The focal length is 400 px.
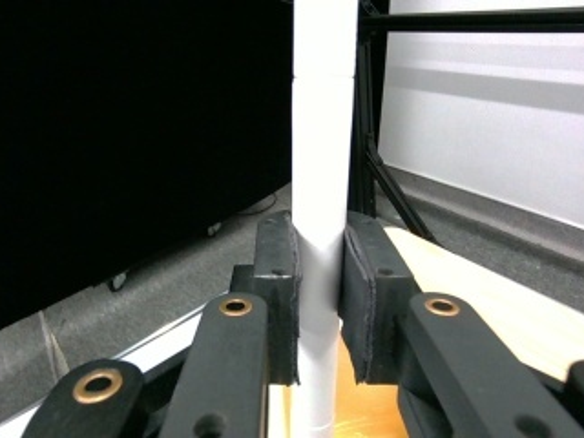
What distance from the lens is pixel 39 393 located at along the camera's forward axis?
3.553ft

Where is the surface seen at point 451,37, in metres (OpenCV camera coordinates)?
(0.504, -0.574, 1.259)

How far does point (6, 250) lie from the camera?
108.4 centimetres

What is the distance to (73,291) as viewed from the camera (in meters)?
1.266

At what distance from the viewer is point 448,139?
4.660ft

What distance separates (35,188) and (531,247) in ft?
4.963

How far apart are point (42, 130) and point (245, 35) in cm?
66.0

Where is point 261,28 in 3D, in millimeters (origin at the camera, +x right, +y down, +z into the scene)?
(-98, -620, 1282)

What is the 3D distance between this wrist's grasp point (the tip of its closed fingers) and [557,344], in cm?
27.8

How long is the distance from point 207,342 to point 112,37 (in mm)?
1169

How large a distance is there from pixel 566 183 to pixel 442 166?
41.1 cm

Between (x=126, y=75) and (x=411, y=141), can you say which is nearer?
(x=126, y=75)

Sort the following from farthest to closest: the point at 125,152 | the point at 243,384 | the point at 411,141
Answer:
the point at 411,141
the point at 125,152
the point at 243,384

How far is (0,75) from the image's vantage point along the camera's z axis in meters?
0.906

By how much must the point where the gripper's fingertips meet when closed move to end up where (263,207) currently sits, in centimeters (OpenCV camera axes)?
(-13.6, -6.1, 169.9)

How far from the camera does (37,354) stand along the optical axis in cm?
120.3

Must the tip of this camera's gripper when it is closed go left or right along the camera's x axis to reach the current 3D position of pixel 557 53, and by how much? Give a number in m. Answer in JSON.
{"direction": "right", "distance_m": 0.688}

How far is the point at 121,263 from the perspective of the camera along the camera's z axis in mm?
1333

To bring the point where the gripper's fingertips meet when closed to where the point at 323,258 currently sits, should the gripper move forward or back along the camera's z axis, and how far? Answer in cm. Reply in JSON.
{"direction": "back", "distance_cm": 2.1}

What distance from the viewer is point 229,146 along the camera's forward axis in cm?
139.8

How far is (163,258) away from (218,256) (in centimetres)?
22.8

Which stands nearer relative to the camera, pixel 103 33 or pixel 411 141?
pixel 103 33

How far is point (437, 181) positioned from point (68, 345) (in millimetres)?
1412

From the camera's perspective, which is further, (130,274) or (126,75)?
(130,274)

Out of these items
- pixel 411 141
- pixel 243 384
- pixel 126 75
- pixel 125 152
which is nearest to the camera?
pixel 243 384

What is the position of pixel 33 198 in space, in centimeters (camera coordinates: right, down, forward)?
(-71.3, -5.8, 107.1)

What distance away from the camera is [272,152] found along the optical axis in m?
1.539
